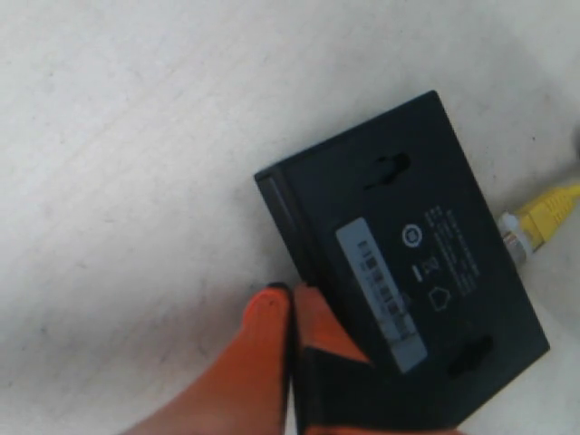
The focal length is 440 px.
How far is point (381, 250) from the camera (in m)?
0.109
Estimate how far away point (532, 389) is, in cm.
15.3
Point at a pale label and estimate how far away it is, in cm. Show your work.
Position in the image: (381, 285)
Edges: (349, 223), (415, 364)
Span in pixels = √((415 - 349)² + (364 - 223)²) = 156 px
Actual span ≈ 3.9 cm
Distance from the camera = focal length × actual span / span in pixels = 440 × 3.9 / 156 = 11.0 cm
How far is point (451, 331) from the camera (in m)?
0.115
